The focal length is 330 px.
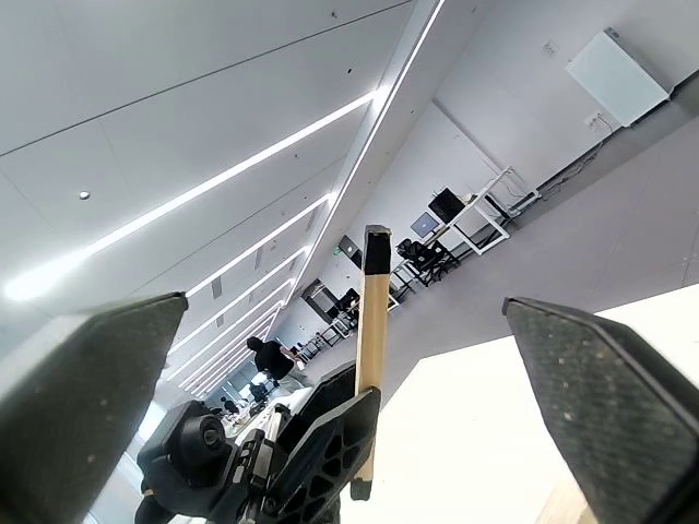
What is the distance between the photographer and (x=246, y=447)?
0.216 metres

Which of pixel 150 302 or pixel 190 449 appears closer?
pixel 150 302

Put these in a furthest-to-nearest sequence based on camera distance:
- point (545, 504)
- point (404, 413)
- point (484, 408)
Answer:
point (404, 413), point (484, 408), point (545, 504)

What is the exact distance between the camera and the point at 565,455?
7.1cm

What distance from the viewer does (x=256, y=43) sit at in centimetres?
211.0

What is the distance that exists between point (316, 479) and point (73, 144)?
7.696 ft

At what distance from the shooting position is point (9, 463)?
0.045 meters

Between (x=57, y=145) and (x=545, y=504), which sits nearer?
(x=545, y=504)

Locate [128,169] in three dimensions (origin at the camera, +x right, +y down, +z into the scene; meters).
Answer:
(-1.427, -0.722, 2.157)

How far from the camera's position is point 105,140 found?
1.898 metres

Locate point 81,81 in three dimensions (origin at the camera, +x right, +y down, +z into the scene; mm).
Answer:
(-1283, -960, 1577)

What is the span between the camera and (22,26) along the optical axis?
1255 mm

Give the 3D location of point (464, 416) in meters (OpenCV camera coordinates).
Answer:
(0.176, 0.205, 0.502)

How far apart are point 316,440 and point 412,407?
1.842 feet

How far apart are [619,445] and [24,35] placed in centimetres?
209.2

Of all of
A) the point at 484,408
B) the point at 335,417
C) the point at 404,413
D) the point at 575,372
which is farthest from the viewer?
the point at 404,413

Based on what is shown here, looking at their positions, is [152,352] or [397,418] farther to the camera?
[397,418]

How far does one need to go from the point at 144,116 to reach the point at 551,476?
2.442 meters

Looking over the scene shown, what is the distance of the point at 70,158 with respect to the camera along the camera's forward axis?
1.833m

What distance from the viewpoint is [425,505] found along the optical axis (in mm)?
409

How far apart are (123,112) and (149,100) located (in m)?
0.155

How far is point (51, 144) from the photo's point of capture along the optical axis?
1702mm

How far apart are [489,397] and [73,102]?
220.2cm
